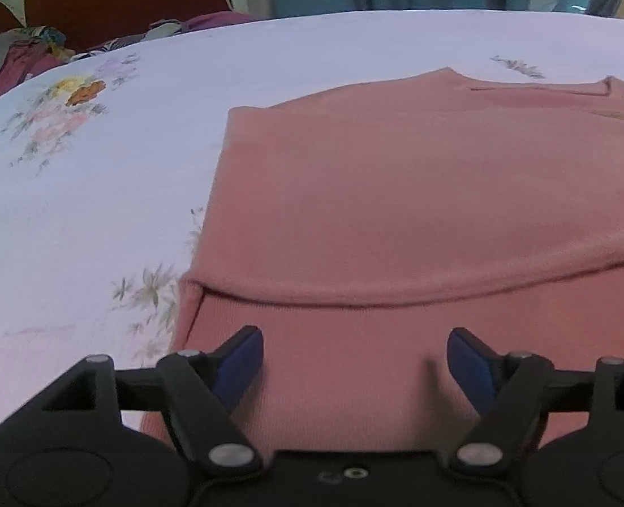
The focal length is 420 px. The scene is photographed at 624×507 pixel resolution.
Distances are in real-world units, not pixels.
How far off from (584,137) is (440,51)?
174 millimetres

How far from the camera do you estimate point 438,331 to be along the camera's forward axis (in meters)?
0.150

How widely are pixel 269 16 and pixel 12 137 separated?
112.1cm

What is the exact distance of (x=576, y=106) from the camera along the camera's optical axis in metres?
0.257

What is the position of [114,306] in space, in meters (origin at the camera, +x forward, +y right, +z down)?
(0.196, -0.101, 0.027)

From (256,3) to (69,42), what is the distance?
800 millimetres

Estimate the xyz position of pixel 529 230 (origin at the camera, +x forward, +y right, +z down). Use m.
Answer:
(0.169, 0.096, -0.010)

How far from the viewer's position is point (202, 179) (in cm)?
25.4

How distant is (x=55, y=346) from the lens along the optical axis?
185 mm

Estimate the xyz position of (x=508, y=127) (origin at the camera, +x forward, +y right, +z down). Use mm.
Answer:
(226, 118, -76)

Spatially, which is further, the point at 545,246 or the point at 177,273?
the point at 177,273

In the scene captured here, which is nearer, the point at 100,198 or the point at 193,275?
the point at 193,275

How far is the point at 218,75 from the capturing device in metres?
0.364

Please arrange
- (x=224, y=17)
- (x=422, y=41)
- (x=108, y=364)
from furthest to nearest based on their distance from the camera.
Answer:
(x=224, y=17)
(x=422, y=41)
(x=108, y=364)

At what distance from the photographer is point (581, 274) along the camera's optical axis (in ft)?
0.519

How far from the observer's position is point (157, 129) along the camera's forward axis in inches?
12.24

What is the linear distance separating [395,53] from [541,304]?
27.7cm

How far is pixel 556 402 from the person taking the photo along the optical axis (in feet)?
0.267

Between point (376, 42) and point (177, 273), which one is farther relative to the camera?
point (376, 42)

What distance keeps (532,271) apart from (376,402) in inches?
3.29

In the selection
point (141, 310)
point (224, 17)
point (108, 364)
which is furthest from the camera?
point (224, 17)

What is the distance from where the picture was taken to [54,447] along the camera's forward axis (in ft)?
0.189

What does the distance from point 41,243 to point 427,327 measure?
24.7 centimetres
